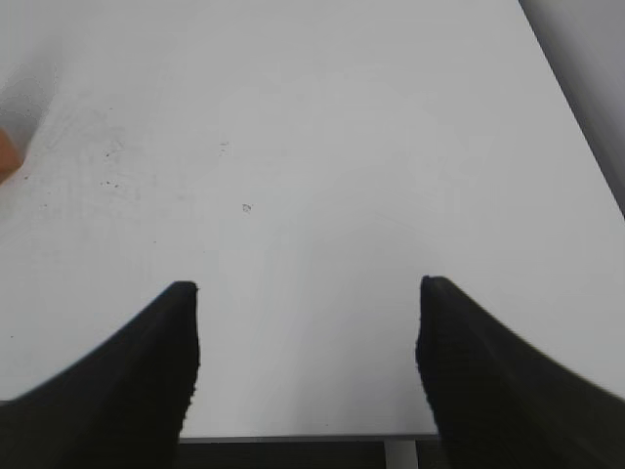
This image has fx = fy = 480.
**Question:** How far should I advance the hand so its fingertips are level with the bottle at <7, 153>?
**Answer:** 0.328 m.

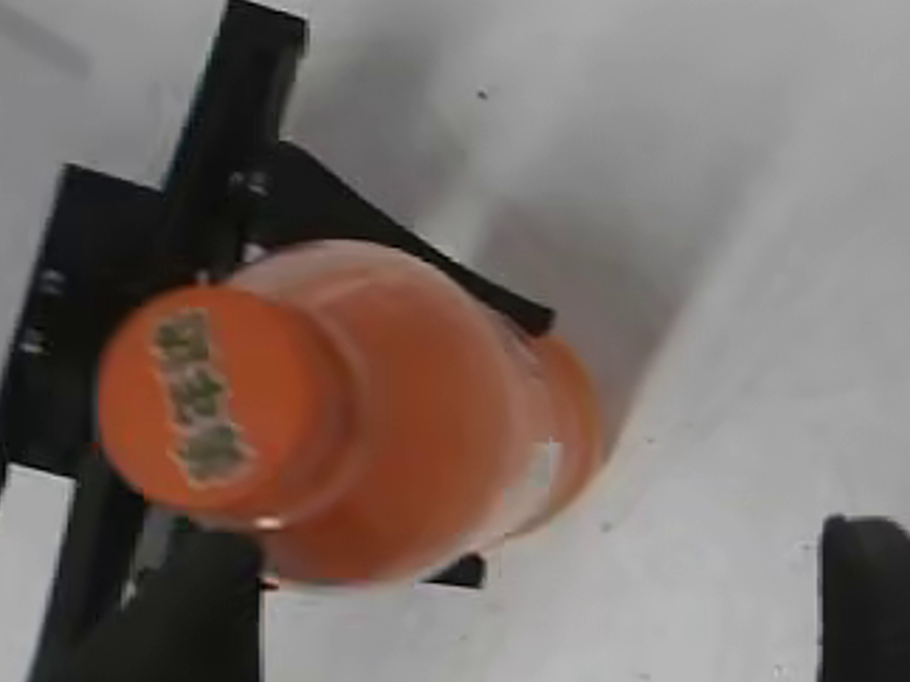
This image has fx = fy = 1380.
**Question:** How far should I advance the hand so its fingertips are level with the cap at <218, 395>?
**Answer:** 0.060 m.

